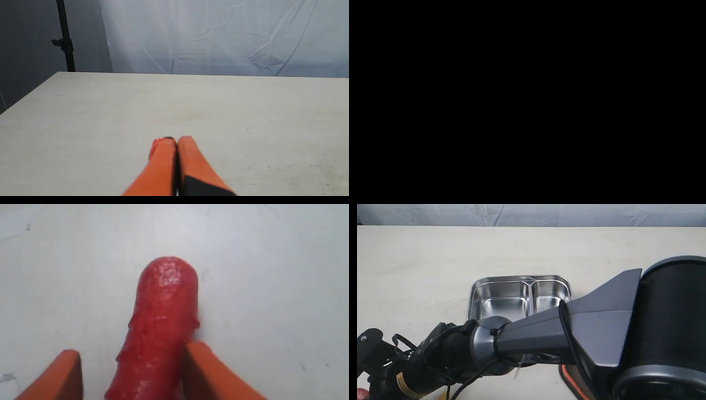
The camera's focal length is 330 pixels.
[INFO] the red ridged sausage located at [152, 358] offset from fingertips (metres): right: 0.006; up: 0.006; forward: 0.001
